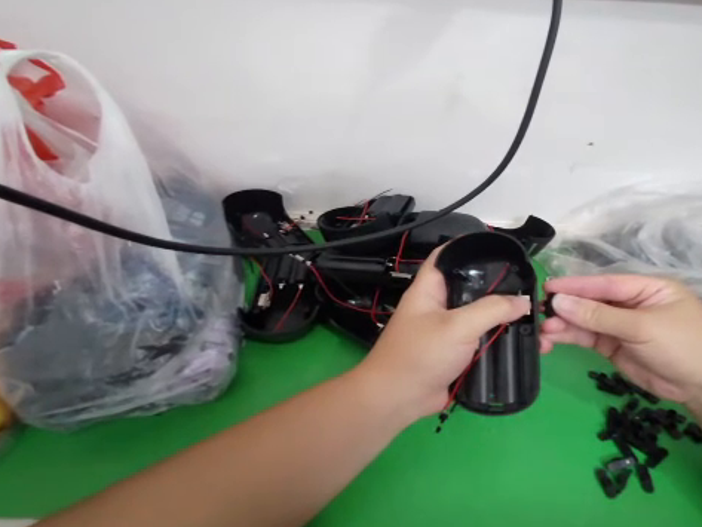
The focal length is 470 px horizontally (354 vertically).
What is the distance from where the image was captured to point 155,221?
31.5 centimetres

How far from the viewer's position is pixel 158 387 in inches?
13.74

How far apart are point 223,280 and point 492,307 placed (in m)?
0.228

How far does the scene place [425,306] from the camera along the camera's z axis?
0.957ft

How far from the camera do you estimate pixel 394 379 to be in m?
0.266

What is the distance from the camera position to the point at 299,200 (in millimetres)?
547

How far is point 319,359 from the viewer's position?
1.363 feet

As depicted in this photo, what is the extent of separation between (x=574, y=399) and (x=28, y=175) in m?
0.397

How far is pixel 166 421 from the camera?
0.388 m

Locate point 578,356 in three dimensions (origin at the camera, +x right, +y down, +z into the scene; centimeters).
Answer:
(18.8, 10.4, 37.0)

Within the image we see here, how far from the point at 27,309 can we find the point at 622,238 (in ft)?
1.535

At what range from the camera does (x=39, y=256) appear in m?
0.327

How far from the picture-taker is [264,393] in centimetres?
39.9

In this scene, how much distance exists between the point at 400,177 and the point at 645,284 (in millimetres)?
300

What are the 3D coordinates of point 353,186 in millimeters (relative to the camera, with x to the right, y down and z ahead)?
(4, -112, 517)

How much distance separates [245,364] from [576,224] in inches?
14.13

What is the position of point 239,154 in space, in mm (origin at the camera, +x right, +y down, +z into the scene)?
(-110, -150, 514)
